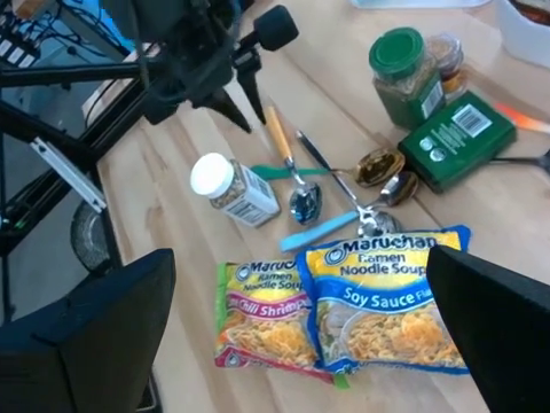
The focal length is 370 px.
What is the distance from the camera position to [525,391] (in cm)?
7.8

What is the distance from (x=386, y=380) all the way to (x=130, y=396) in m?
0.29

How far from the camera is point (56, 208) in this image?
2334 millimetres

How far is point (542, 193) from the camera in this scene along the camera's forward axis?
307 mm

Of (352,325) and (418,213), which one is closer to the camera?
(352,325)

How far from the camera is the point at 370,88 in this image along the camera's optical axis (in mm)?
428

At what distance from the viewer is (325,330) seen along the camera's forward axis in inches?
11.97

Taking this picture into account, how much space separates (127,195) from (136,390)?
0.55m

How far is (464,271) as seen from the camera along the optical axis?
9.8 cm

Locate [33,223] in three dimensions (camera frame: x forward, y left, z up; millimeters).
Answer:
(720, 468, -32)

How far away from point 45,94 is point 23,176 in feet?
2.21

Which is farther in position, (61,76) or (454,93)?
(61,76)

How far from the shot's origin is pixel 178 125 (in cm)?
59.0

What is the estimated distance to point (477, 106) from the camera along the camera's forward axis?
0.33m

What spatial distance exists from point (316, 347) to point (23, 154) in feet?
10.69

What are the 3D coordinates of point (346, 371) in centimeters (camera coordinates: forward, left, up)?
(30.0, -5.8, -13.2)

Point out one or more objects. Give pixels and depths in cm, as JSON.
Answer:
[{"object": "green box", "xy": [458, 131], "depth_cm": 32.7}, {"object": "green-lidded jar", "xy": [401, 69], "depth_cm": 29.3}]

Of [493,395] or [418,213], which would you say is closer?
[493,395]
